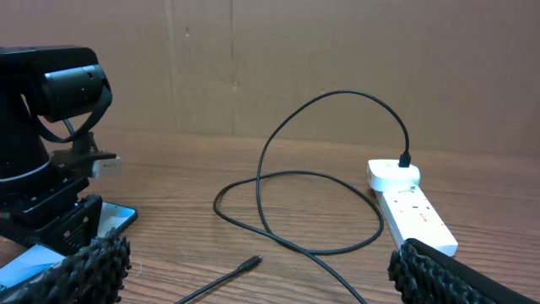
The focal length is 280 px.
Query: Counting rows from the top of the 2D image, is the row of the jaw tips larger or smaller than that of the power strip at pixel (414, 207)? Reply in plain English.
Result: The row number is larger for the jaw tips.
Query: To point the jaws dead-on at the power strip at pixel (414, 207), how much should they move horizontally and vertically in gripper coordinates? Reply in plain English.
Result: Go 19.5 cm to the right and 14.9 cm down.
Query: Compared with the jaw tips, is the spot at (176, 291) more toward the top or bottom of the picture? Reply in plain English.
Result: The spot at (176, 291) is closer to the bottom edge than the jaw tips.
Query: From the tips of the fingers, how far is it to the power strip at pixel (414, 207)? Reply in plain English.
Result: Distance is 33.6 cm.
